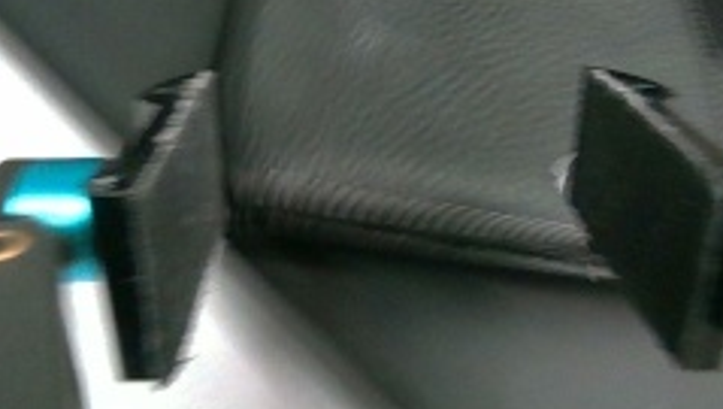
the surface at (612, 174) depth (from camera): 9.6 cm
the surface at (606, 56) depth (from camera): 14.9 cm
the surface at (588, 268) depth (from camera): 13.5 cm
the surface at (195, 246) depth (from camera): 8.9 cm
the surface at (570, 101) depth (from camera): 14.3 cm
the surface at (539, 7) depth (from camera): 15.1 cm
